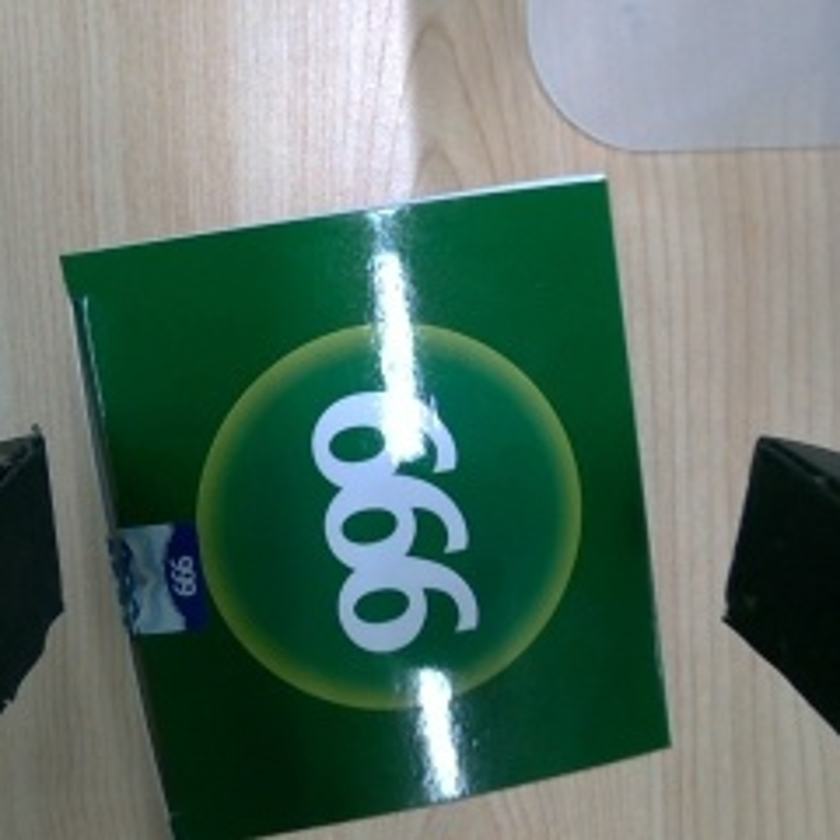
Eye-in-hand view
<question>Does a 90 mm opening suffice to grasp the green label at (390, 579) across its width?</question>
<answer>yes</answer>
